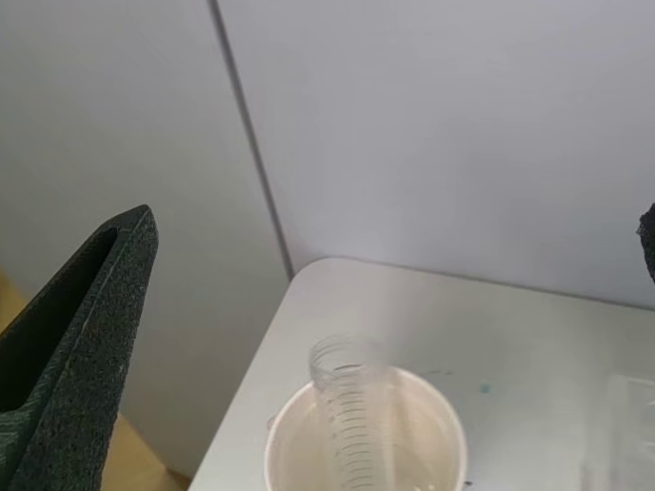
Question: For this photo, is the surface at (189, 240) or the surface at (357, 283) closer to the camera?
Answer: Going with the surface at (357, 283).

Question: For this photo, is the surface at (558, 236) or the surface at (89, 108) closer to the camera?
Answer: Going with the surface at (558, 236).

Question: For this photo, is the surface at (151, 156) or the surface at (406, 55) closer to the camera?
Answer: Going with the surface at (406, 55).

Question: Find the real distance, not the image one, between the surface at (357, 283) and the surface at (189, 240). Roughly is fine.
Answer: roughly 18 cm

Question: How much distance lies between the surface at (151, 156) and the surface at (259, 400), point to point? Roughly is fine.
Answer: Roughly 21 cm in a straight line.

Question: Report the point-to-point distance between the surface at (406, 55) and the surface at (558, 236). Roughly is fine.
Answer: ~14 cm

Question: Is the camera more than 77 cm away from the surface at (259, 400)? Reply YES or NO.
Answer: NO

